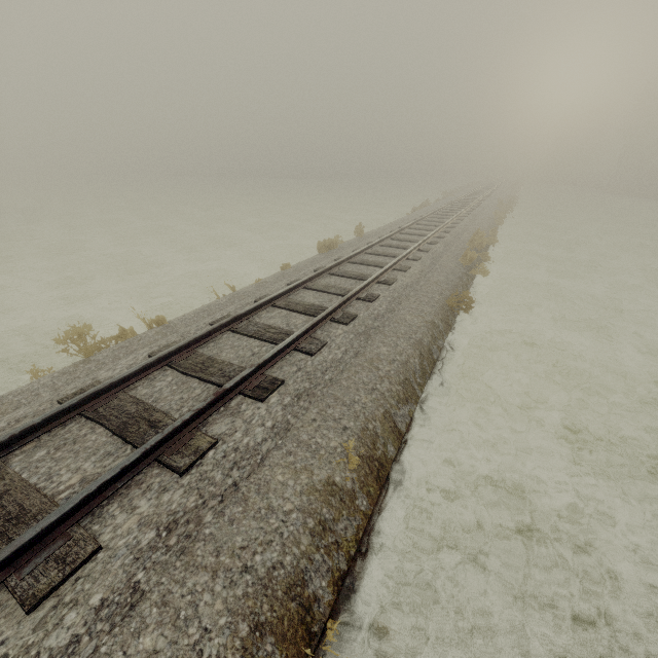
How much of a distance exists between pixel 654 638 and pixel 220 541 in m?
4.52

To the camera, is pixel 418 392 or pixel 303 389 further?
pixel 418 392

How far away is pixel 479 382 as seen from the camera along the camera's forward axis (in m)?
7.36

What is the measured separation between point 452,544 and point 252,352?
4.14 m

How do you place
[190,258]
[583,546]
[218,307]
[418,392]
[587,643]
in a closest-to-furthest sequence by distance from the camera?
[587,643] < [583,546] < [418,392] < [218,307] < [190,258]

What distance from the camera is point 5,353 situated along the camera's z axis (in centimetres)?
788

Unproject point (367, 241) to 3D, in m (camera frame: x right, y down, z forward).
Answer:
(1.66, -3.78, 14.13)

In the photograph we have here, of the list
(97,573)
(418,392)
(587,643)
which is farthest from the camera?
(418,392)

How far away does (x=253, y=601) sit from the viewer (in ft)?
9.05

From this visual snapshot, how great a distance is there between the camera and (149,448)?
12.0 ft

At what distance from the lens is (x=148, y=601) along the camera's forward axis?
8.91ft

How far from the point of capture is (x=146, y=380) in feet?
16.8

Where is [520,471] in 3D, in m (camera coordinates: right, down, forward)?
(3.04, 2.26, 5.21)

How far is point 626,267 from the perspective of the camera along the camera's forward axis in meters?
15.5

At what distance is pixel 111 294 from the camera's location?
37.9 feet

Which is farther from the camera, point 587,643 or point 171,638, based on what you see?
point 587,643

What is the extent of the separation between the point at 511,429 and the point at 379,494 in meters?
3.29

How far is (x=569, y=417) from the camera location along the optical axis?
21.0 feet

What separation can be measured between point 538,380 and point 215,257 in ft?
47.2

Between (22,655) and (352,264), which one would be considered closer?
(22,655)

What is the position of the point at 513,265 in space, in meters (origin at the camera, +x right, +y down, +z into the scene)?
(8.76, -3.00, 15.61)

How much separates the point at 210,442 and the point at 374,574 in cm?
239
